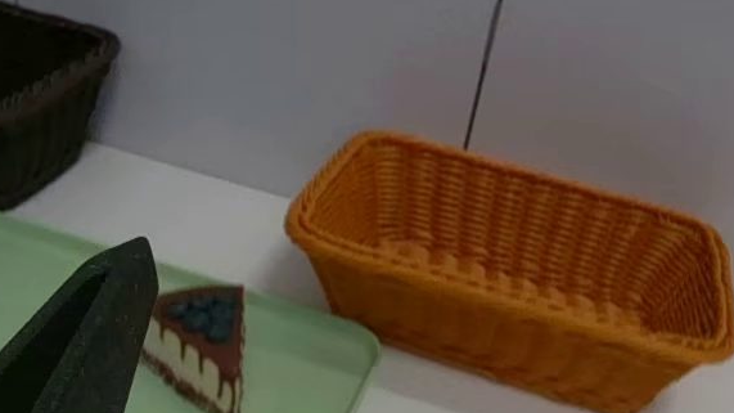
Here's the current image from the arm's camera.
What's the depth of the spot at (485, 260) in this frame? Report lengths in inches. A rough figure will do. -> It's about 26 in away.
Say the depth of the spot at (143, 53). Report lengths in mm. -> It's 718 mm away.
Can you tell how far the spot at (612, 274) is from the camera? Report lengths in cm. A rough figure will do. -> Estimated at 64 cm.
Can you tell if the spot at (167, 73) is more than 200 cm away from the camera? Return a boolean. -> false
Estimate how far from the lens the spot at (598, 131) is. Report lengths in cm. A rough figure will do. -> About 63 cm.
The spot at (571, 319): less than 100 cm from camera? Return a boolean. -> true
